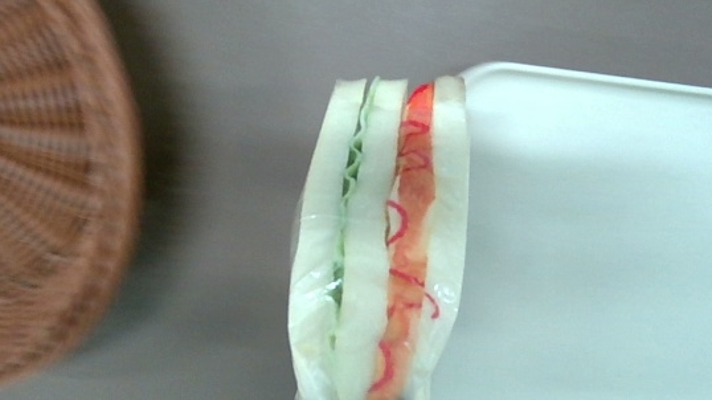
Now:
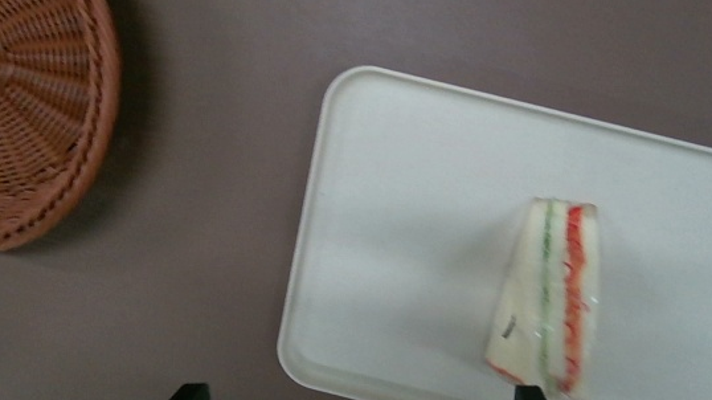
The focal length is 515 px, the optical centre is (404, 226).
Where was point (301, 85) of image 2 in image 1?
hidden
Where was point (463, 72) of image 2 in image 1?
[625, 54]
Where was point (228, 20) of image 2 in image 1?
[276, 17]
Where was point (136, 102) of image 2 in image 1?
[158, 150]
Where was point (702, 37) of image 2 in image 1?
out of view
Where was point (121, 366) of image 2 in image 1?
out of view
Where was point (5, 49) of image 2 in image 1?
out of view
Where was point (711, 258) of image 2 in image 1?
out of view
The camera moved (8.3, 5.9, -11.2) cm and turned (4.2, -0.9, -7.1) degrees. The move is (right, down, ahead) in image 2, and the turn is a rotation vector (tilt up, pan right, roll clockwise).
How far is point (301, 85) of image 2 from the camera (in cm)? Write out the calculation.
In image 1: hidden, so can't triangulate
Estimated depth: about 38.9 cm
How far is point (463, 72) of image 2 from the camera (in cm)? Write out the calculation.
In image 1: (625, 54)
Lens distortion: small
Corrected for the turn = (625, 54) rotated by (-4.2, 0.9, 7.1) degrees = (647, 122)
Disparity in x = 647 - 463 = 184 px
Pixels from centre = 647 - 404 = 243 px
Depth = (focal length * move right - pixels from centre * move ahead) / disparity = (515 * 8.3 - 243 * (-11.2)) / 184 = (4274.5 - (-2721.6)) / 184 = 6996.1 / 184 = 38.0 cm
